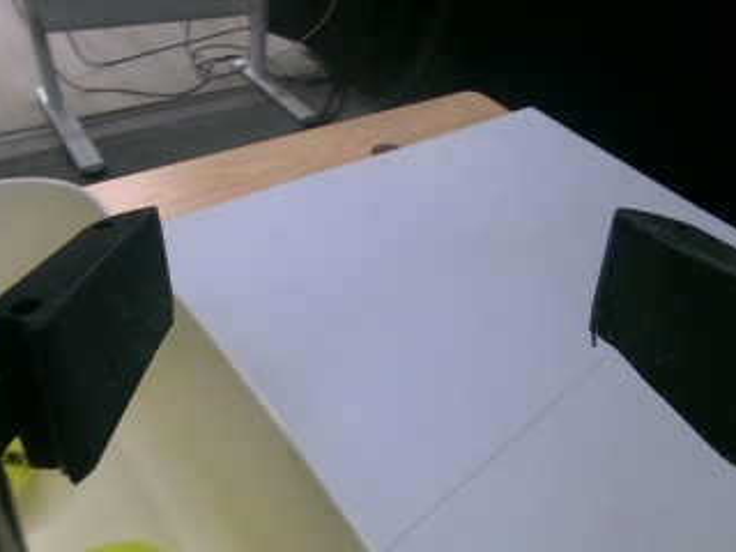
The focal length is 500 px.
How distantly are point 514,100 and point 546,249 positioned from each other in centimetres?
118.8

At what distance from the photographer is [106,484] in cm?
25.5

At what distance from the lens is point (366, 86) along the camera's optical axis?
7.067 feet

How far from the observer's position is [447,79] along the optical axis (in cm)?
168.7

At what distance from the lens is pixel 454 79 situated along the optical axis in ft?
5.53

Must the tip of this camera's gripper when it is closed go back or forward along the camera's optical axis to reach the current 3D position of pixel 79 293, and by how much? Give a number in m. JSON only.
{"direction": "back", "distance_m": 0.042}

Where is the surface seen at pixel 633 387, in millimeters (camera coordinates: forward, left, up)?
(382, -201, -84)

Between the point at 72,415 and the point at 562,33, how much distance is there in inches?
60.17

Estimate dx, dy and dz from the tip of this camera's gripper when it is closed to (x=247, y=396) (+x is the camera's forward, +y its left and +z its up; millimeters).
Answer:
(49, 39, -43)

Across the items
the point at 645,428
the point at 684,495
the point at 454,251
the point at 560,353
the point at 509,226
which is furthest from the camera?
the point at 509,226

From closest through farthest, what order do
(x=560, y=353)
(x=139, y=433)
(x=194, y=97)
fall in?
(x=139, y=433) < (x=560, y=353) < (x=194, y=97)

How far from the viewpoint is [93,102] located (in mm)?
1740

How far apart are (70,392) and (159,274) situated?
31 mm

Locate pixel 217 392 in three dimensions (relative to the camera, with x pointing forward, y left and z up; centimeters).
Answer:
(17.9, 5.5, -4.2)

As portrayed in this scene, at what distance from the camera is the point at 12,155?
1.45 m

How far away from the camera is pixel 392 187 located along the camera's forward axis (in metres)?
0.50

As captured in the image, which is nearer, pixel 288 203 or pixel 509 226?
pixel 288 203

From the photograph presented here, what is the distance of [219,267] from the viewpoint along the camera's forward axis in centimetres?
38.2

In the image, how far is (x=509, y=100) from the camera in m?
1.54

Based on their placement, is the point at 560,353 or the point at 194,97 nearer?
the point at 560,353

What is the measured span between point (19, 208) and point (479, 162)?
47.3 centimetres

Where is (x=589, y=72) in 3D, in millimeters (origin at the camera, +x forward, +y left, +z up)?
(1295, -570, 523)

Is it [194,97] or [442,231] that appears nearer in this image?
[442,231]

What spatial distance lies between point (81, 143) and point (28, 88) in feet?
1.61

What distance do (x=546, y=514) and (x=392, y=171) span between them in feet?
1.14

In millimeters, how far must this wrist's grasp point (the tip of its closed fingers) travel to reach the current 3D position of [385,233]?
345

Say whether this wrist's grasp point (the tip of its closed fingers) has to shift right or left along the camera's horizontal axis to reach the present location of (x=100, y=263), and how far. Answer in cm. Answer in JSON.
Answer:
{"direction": "left", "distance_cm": 4.0}
